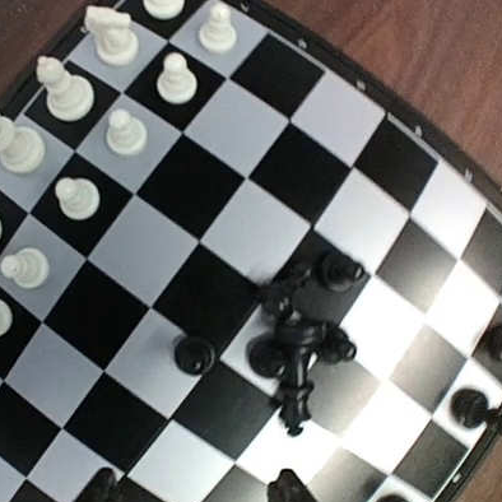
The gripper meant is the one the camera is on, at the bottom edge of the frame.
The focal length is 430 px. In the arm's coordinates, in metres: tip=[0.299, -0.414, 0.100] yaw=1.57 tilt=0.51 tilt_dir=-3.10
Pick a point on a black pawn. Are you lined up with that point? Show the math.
Black pawn: at (195, 357)
Where the gripper would land: (199, 417)
Gap right in the picture ≈ -0.001 m
Gap up in the picture ≈ 0.026 m
Picture right, in the arm's axes = (cos(yaw), sin(yaw)) = (cos(1.57), sin(1.57)) = (0.001, 1.000)
Picture up, in the arm's axes = (-sin(yaw), cos(yaw)) = (-1.000, 0.001)
Move = gap right · picture right + gap up · picture up = -0.001 · (0.001, 1.000) + 0.026 · (-1.000, 0.001) = (-0.026, -0.001) m
New position = tip + move = (0.299, -0.414) + (-0.026, -0.001) = (0.273, -0.415) m
Distance to move = √((-0.026)² + (-0.001)²) = 0.026 m
Lined up (within 0.02 m)? 0.026 ≥ 0.02, so no
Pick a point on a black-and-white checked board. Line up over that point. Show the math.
Black-and-white checked board: at (291, 159)
Where the gripper would land: (199, 417)
Gap right in the picture ≈ 0.037 m
Gap up in the picture ≈ 0.103 m
Picture right, in the arm's axes = (cos(yaw), sin(yaw)) = (cos(1.57), sin(1.57)) = (0.001, 1.000)
Picture up, in the arm's axes = (-sin(yaw), cos(yaw)) = (-1.000, 0.001)
Move = gap right · picture right + gap up · picture up = 0.037 · (0.001, 1.000) + 0.103 · (-1.000, 0.001) = (-0.103, 0.037) m
New position = tip + move = (0.299, -0.414) + (-0.103, 0.037) = (0.196, -0.377) m
Distance to move = √((-0.103)² + 0.037²) = 0.109 m
Already lined up (within 0.02 m)? 0.109 ≥ 0.02, so no
